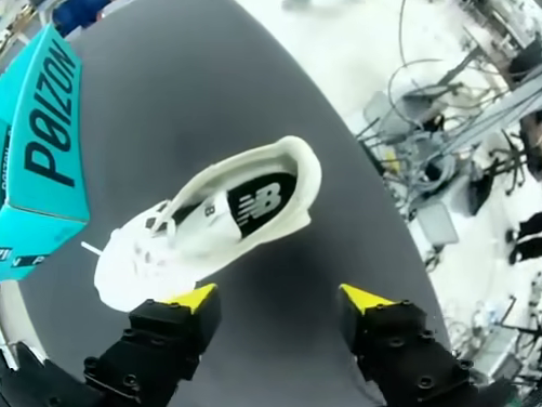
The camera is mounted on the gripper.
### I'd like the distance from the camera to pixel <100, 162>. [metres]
0.276 m.

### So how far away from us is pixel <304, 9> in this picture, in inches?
53.7 in.

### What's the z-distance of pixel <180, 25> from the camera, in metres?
0.335 m.

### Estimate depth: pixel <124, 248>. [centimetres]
19.4 cm.

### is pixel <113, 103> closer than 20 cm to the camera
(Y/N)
N.

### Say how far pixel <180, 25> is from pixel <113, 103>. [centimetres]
21.3 cm.

